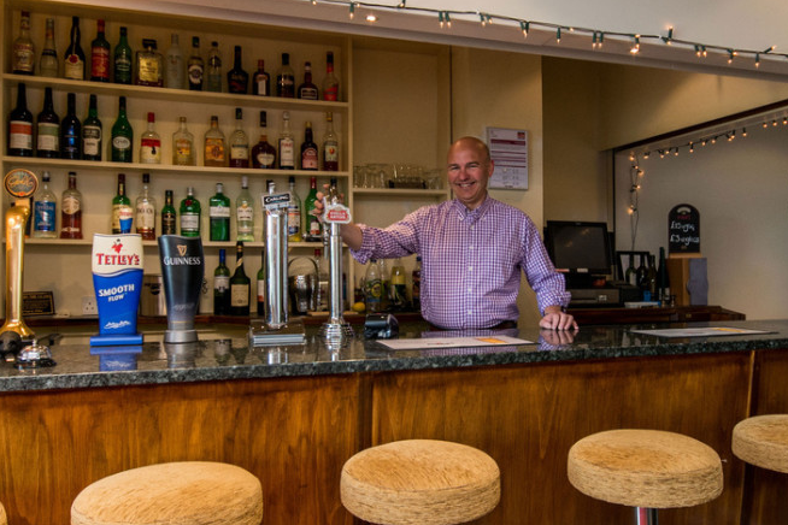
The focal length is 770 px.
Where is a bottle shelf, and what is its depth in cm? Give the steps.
Position in the image: (171, 95)
Endpoints: (1, 77), (346, 110)
Span in the image = √((346 − 1)² + (110 − 77)²) = 347 px
Physical span ≈ 149.5 cm
Distance = focal length × physical span / span in the image = 770 × 149.5 / 347 = 331.7 cm
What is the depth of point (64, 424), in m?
1.584
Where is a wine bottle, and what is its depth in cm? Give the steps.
Position in the image: (21, 127)
Endpoints: (19, 157), (22, 81)
Span in the image = √((22 − 19)² + (157 − 81)²) = 76 px
Physical span ≈ 30.1 cm
Distance = focal length × physical span / span in the image = 770 × 30.1 / 76 = 305.0 cm
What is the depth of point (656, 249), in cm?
461.4
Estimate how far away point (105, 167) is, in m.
3.259
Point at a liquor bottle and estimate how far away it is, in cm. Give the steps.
Position in the image: (239, 287)
Endpoints: (239, 240), (239, 316)
Span in the image = 316 − 240 = 76 px
Physical span ≈ 33.4 cm
Distance = focal length × physical span / span in the image = 770 × 33.4 / 76 = 338.4 cm
